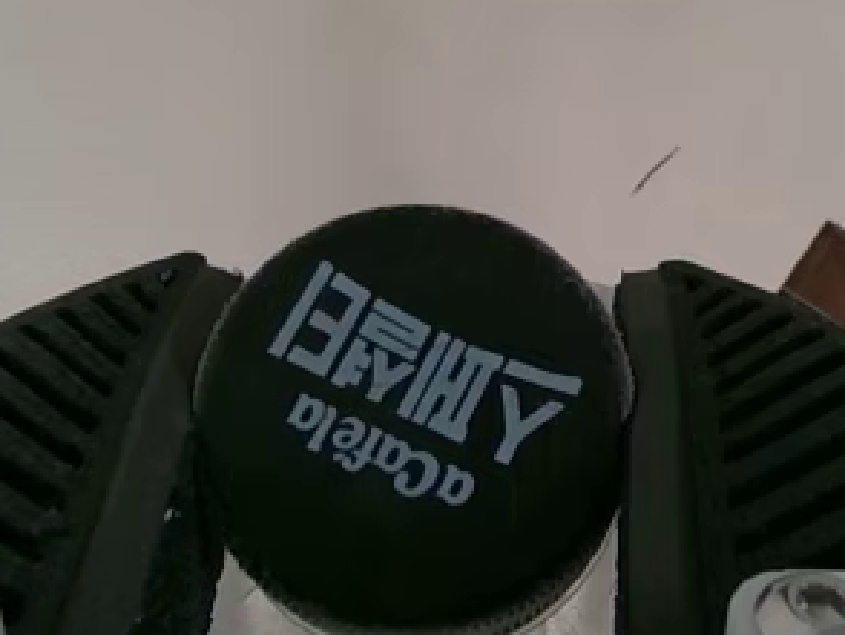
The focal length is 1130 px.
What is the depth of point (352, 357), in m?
0.099
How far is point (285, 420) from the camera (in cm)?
9.7
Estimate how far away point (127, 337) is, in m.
0.107
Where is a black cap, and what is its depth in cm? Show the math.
Position in the image: (415, 377)
Endpoints: (199, 429), (619, 429)
Size in the image = 619 − 199 = 420 px
Physical size ≈ 3.7 cm
Distance from the camera = focal length × physical size ÷ size in the image = 1130 × 3.7 ÷ 420 = 10.0 cm
